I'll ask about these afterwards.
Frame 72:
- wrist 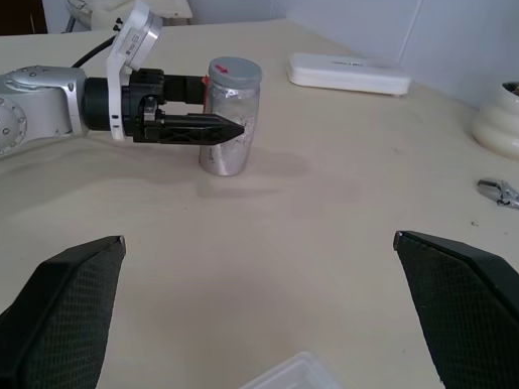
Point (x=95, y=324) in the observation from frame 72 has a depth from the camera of 78 millimeters.
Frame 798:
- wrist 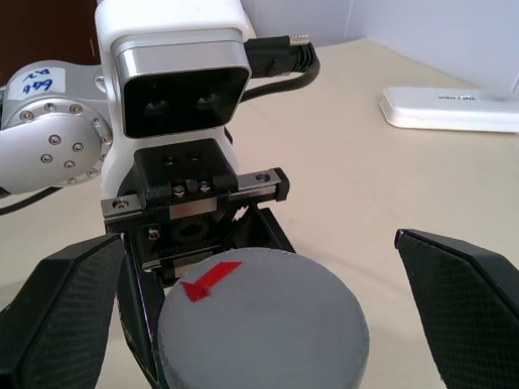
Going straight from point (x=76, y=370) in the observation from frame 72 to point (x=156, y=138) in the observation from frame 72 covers 296 millimeters.
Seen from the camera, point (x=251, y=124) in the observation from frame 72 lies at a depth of 404 millimeters.
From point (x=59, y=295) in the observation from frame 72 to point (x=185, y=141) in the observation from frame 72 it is 299 millimeters.
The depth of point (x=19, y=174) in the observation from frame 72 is 378 millimeters.
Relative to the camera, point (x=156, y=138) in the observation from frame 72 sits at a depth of 347 millimeters.
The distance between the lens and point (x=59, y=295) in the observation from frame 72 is 64 millimeters.
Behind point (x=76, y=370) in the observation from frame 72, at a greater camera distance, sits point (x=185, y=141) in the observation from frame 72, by 287 millimeters.
